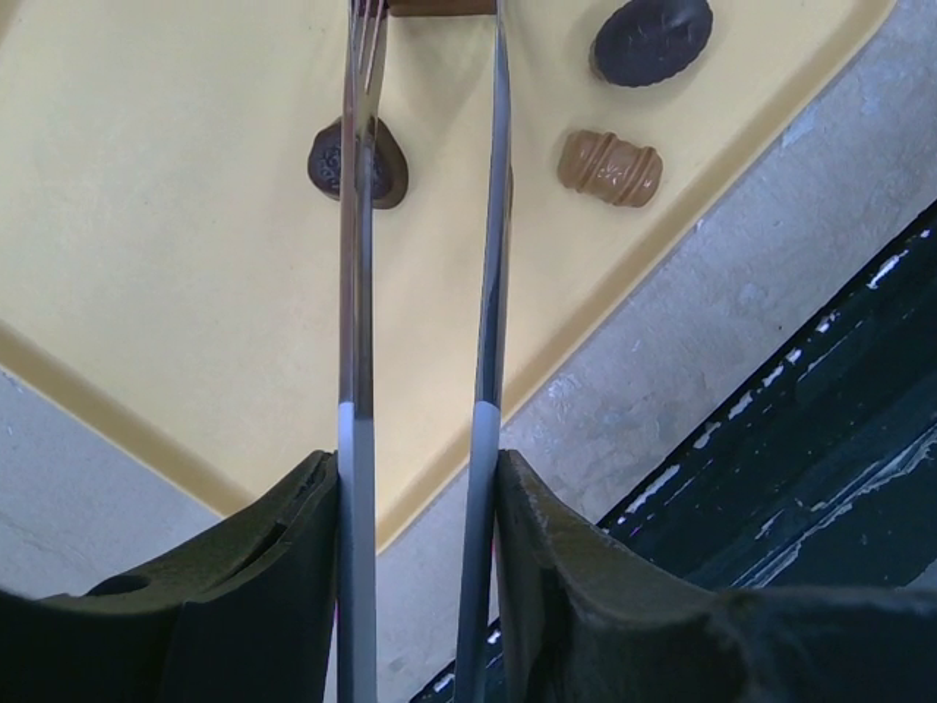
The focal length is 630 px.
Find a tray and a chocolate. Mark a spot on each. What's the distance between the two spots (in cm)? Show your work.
Tray: at (104, 227), depth ≈ 22.6 cm
Chocolate: at (652, 35), depth ≈ 18.3 cm
Gap across the image ≈ 19.0 cm
Depth gap = 22.6 - 18.3 = 4.3 cm
Straight-line distance = √(gap across the image² + depth gap²) = √(19.0² + 4.3²) = 19.5 cm
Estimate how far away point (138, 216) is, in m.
0.224
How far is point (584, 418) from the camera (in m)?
0.247
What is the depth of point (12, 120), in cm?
21.4
